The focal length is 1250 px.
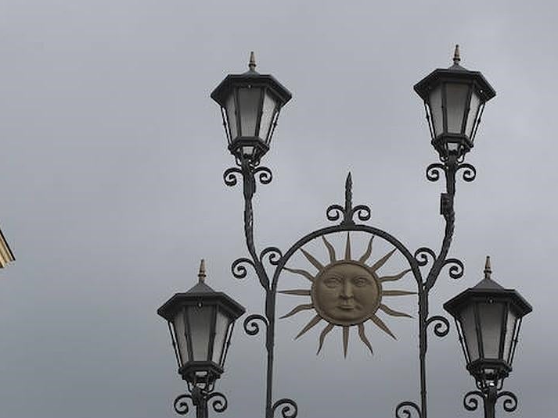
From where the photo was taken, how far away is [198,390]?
9.34 meters

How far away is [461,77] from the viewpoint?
1033cm

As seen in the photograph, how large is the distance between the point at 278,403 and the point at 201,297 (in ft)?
3.19

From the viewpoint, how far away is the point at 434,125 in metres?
10.4

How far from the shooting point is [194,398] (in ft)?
30.5

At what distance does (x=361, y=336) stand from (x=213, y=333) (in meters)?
1.11

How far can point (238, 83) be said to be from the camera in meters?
10.4

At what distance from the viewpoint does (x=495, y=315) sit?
9.24 meters

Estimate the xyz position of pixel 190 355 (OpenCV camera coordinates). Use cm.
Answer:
(-66, 110, 932)

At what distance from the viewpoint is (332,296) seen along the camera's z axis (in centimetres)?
939

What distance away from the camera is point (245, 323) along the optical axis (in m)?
9.52

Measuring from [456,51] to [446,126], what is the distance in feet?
2.66

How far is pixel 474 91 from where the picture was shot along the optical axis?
10389mm

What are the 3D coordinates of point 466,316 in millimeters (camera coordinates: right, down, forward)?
(1405, 802, 9311)

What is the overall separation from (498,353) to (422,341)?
0.57 m

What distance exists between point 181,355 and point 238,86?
7.78ft

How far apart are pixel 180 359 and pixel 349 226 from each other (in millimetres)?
1686

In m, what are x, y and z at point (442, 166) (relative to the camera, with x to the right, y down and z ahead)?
(1.36, -0.35, 10.41)
